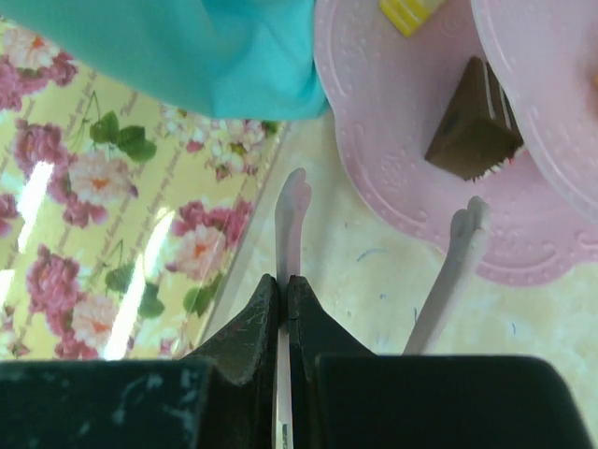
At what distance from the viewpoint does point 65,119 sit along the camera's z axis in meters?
0.22

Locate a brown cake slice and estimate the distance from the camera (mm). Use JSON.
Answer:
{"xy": [473, 126], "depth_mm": 209}

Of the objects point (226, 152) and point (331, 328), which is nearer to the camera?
point (331, 328)

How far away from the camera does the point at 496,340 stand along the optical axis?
0.26 meters

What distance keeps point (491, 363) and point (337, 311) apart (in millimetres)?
217

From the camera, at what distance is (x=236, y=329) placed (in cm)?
9.3

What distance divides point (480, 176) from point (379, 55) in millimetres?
93

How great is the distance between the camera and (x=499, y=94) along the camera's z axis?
0.706ft

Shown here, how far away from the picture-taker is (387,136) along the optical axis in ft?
0.79

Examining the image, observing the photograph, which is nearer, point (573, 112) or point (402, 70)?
point (573, 112)

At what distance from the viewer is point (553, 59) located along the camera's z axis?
14.0cm

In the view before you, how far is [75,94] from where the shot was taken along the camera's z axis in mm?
222

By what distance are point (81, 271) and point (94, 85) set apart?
0.10 meters

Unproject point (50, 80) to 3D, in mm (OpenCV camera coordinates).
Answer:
(-137, -79, 221)

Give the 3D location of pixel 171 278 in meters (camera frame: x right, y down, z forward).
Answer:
(-0.073, 0.031, 0.231)

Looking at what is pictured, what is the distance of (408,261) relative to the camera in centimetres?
25.1

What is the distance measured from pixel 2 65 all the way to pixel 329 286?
0.724 feet

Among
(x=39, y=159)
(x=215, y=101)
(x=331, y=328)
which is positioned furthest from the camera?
(x=39, y=159)
